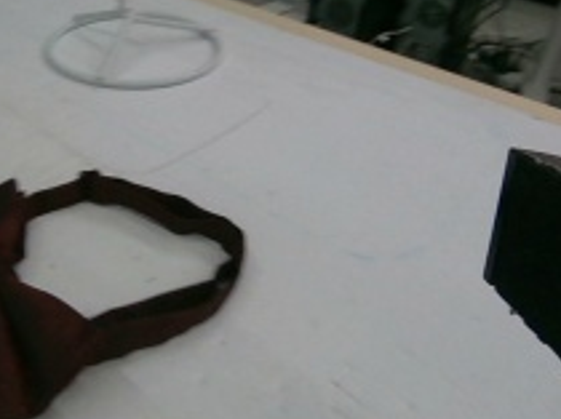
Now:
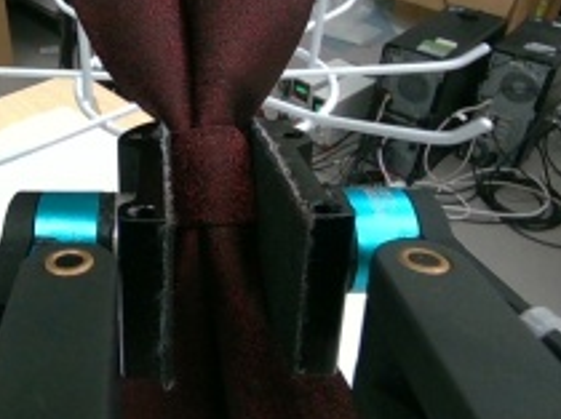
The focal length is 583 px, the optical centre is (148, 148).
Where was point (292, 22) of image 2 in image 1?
moved
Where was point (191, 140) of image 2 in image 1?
moved
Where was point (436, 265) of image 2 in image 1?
on the gripper
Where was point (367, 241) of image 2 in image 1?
out of view
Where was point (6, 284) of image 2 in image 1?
on the gripper
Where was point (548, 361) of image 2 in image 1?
on the gripper
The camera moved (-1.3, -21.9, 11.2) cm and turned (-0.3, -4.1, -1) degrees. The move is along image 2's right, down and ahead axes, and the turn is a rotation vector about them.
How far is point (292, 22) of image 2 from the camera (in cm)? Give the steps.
In image 1: it moved, so can't triangulate
Depth by eye ~ 10.4 cm
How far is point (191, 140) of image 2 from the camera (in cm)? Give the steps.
In image 1: it moved, so can't triangulate
Depth by eye ~ 10.7 cm
